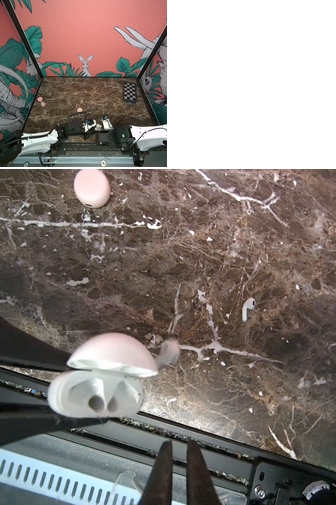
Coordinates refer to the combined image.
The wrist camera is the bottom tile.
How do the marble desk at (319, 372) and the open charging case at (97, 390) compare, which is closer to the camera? open charging case
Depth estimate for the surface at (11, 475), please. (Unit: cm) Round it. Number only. 25
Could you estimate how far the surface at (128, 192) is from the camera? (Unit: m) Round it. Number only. 0.29
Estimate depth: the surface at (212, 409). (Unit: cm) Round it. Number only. 26
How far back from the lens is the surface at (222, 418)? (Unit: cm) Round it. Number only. 26
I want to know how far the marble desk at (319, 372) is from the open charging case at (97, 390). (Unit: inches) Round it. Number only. 12
